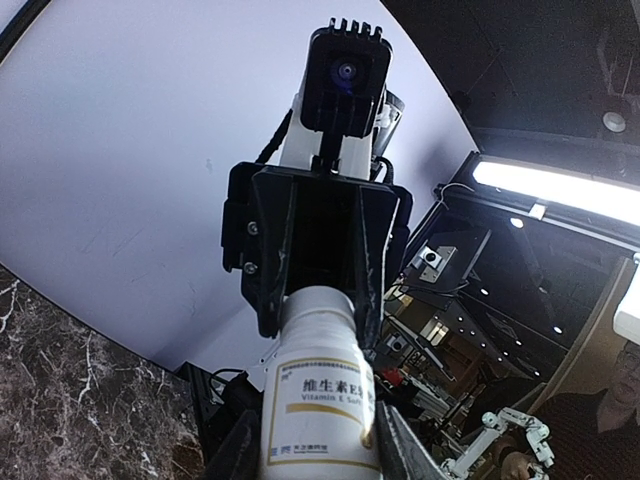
Of the pair the spot at (451,178) and the spot at (593,295), the one farther out is the spot at (593,295).
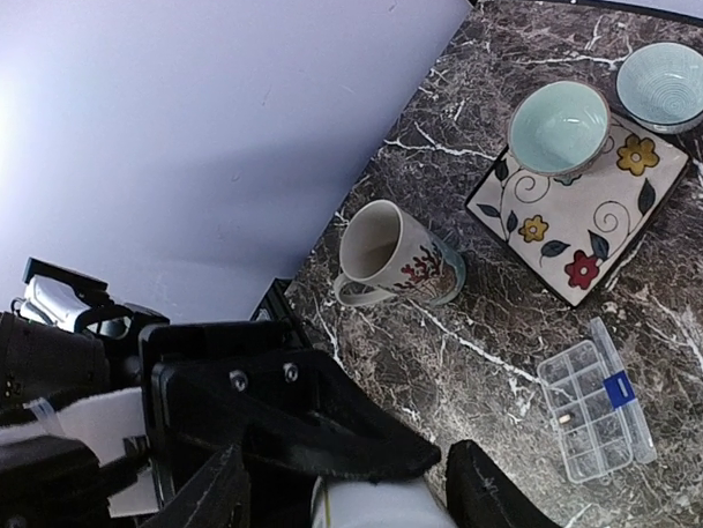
Of the pair the spot at (194,295) and the spot at (630,443), the one farther out is the spot at (194,295).
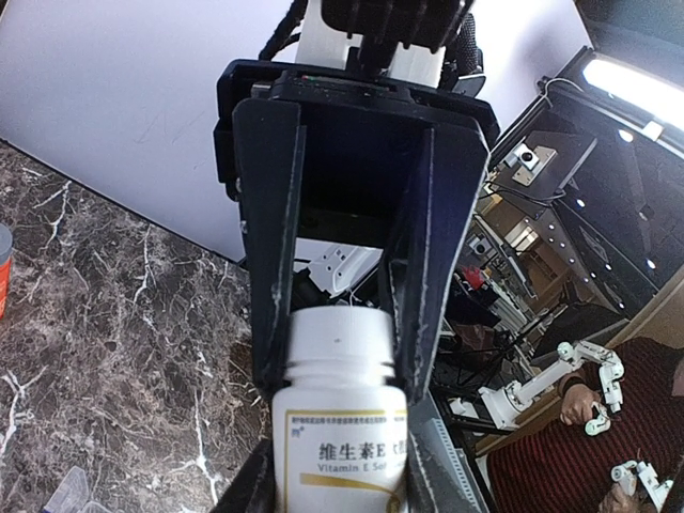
Of the pair the spot at (490,456) and the spot at (47,243), the one farther out is the spot at (490,456).
